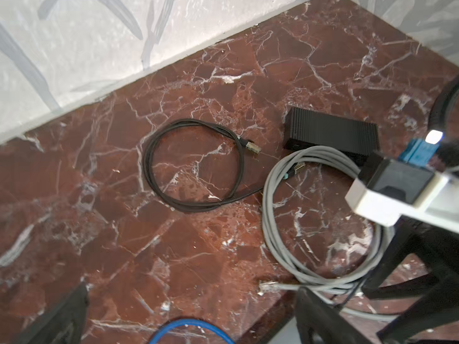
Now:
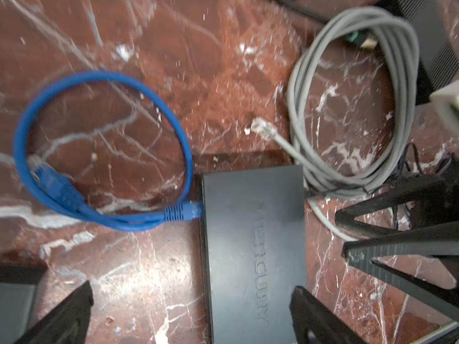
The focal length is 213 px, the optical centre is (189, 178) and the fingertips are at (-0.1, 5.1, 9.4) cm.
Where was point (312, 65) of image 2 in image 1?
[269, 215]
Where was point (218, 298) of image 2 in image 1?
out of view
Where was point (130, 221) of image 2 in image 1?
out of view
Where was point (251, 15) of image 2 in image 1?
[218, 220]
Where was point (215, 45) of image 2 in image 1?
[209, 256]
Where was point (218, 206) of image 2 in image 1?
out of view
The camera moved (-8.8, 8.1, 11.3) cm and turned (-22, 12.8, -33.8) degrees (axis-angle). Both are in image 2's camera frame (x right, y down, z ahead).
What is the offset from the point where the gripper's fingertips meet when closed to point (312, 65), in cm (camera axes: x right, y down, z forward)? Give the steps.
In image 1: (269, 215)
Lens distortion: small
Without the rotation = (269, 215) rotated by (22, -12.8, 33.8) degrees = (210, 159)
Shift in x = 210 - 312 = -102 px
Pixels from centre = 210 - 189 = 21 px
Depth = (focal length · move right - pixels from centre · move ahead) / shift = (213 · (-8.8) - 21 · 11.3) / (-102) = (-1874.4 - 237.3) / (-102) = -2111.7 / (-102) = 20.7 cm
Right of the camera ≈ 12.0 cm
Down from the camera ≈ -10.3 cm
From the fingertips = (right, down, depth) - fingertips = (12.0, -10.3, 20.7) - (-0.1, 5.1, 9.4) = (12.1, -15.4, 11.3) cm
Would the fingertips close on that exact spot? no
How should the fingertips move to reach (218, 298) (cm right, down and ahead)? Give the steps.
In image 1: out of view, so can't triangulate
Estimated depth ≈ 17.5 cm
Right of the camera ≈ 2.4 cm
Down from the camera ≈ 9.2 cm
From the fingertips = (right, down, depth) - fingertips = (2.4, 9.2, 17.5) - (-0.1, 5.1, 9.4) = (2.5, 4.1, 8.1) cm
Would the fingertips close on that exact spot? no
